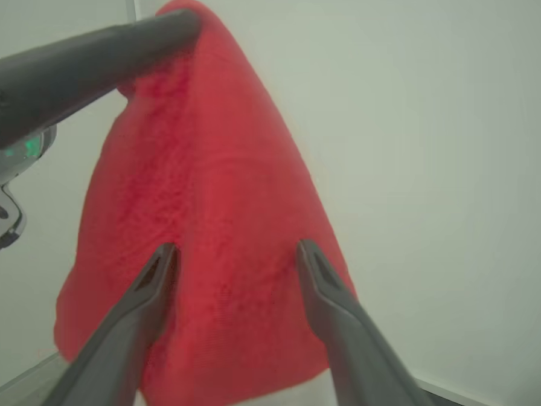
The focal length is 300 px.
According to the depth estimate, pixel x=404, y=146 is 52.8 cm from the camera.
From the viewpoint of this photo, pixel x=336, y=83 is 58.8 cm away.
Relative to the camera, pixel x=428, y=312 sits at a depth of 58.1 cm.
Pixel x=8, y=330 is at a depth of 55.1 cm.
